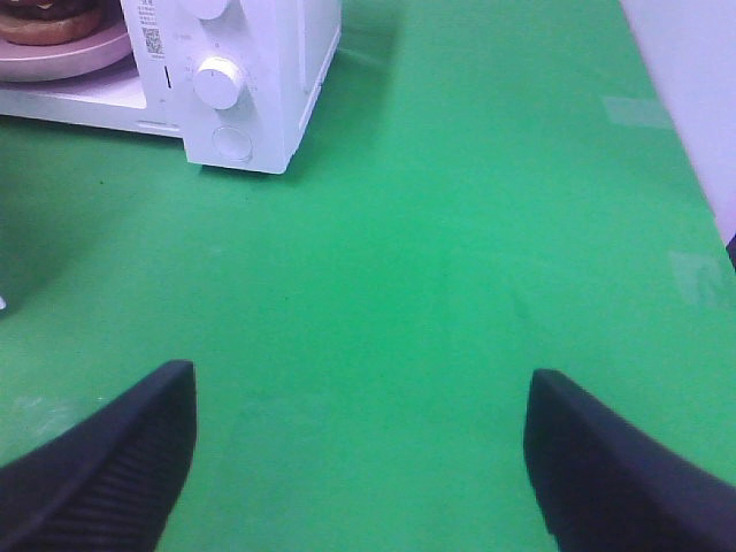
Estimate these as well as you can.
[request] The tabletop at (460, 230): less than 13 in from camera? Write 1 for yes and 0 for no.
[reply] 0
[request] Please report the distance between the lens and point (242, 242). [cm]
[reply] 48.9 cm
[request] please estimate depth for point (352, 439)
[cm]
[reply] 37.4 cm
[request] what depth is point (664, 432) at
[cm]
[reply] 39.1 cm
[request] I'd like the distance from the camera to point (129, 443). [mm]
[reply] 80 mm
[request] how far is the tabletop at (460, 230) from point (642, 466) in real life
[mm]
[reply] 431 mm
